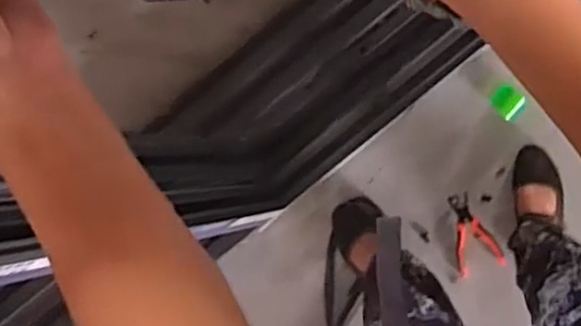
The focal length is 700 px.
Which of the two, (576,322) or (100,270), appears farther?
(576,322)

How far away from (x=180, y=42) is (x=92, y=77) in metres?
0.21

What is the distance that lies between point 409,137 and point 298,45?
297mm

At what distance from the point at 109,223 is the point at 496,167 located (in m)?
1.12

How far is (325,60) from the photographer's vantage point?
144.2 centimetres

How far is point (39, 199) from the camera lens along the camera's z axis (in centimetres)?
40.1

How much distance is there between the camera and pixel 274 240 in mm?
1467

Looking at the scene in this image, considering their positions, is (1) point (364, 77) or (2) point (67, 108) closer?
(2) point (67, 108)

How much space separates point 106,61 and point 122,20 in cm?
9.6

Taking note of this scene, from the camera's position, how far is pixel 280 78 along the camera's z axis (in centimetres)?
144.7

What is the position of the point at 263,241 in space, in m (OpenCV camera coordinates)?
(-0.049, 0.157, 1.467)

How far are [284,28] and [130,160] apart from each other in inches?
41.01

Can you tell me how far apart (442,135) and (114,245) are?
44.14 inches

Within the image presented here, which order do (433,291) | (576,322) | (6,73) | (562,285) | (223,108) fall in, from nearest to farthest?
(6,73)
(576,322)
(562,285)
(433,291)
(223,108)

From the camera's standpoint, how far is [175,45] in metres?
1.55

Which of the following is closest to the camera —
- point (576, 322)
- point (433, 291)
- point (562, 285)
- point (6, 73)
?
point (6, 73)

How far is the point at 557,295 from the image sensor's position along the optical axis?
2.674ft

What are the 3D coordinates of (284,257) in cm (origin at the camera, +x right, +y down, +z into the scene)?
(-0.6, 18.9, 146.8)

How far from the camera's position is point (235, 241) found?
1457mm

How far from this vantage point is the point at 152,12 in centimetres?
155.3

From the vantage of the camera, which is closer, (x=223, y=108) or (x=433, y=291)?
(x=433, y=291)

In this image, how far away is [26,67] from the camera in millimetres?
395

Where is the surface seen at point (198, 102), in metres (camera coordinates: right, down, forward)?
(-0.176, -0.119, 1.423)
